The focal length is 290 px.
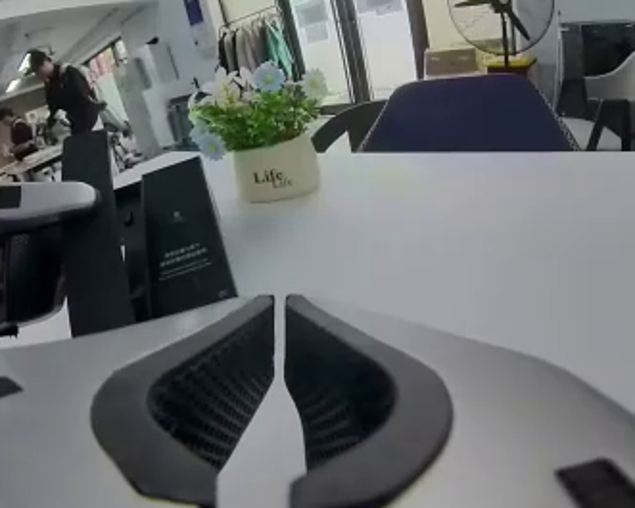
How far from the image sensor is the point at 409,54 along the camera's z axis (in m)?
2.57

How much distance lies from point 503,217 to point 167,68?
4.90m

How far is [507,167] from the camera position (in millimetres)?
331

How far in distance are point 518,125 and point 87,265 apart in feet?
2.00

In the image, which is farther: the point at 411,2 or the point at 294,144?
the point at 411,2

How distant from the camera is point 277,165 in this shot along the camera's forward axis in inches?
13.77

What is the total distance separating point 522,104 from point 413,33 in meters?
2.84

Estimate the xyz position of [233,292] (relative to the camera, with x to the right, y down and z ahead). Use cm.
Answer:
(-6.0, 2.9, 21.0)

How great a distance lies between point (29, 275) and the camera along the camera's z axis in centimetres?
17.8

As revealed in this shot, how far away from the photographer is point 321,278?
258 mm

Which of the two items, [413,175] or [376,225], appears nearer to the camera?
[376,225]

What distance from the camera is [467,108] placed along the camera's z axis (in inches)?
17.89

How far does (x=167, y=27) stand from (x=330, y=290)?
4.90m

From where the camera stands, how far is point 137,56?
329.6 centimetres

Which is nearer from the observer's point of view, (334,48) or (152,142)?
(334,48)

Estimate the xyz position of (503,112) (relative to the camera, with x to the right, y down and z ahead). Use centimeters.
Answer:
(33.6, -22.4, 43.0)

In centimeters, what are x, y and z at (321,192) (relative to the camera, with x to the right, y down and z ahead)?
(0.6, -7.9, 37.6)

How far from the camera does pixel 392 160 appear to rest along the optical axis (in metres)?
0.41

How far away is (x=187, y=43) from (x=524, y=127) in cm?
449.0

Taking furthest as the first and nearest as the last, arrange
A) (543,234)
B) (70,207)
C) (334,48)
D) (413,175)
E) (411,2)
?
(334,48)
(411,2)
(413,175)
(543,234)
(70,207)

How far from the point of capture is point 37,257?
0.18 meters

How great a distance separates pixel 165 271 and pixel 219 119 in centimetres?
20.1

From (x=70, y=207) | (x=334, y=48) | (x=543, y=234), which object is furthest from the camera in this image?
(x=334, y=48)
